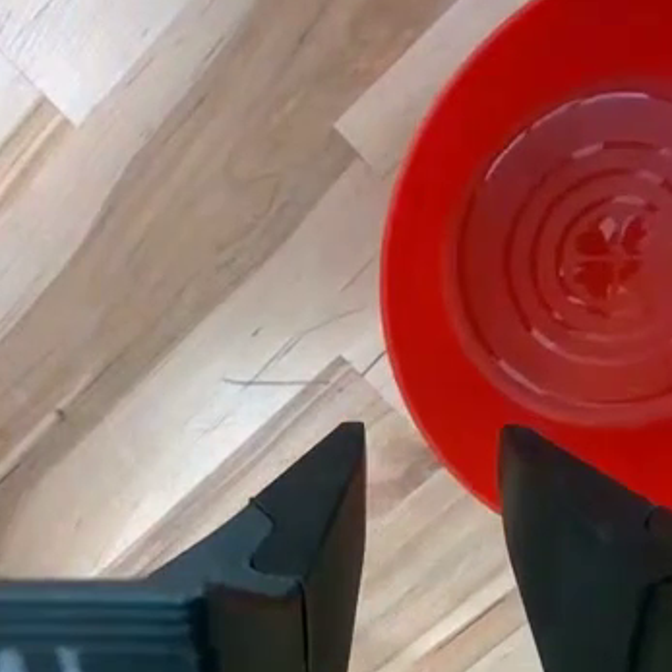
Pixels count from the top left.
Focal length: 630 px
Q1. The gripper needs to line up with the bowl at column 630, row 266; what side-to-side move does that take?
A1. Right 58mm

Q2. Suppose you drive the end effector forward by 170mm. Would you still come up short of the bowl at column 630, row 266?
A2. No

